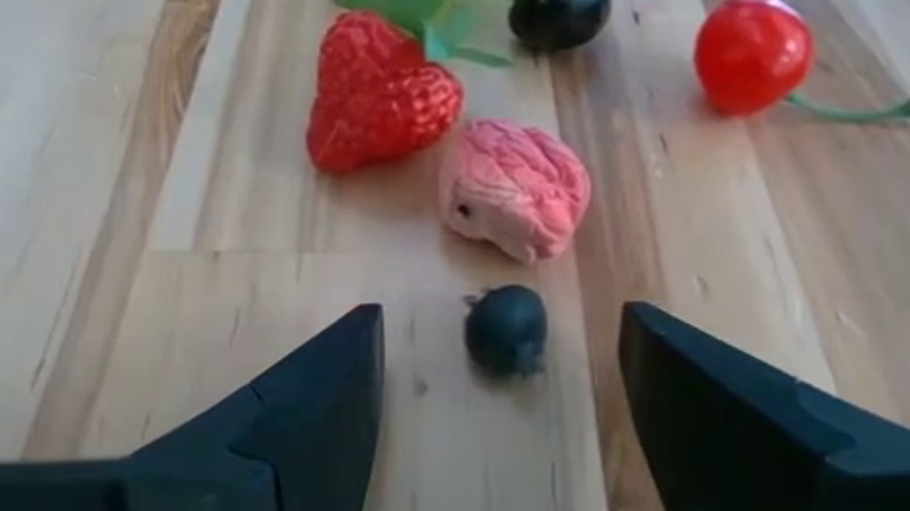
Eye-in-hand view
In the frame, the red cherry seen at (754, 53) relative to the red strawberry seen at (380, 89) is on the right.
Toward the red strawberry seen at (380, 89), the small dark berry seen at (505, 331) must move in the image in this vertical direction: up.
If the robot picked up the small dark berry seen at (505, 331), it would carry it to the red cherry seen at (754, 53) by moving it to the right in the frame.
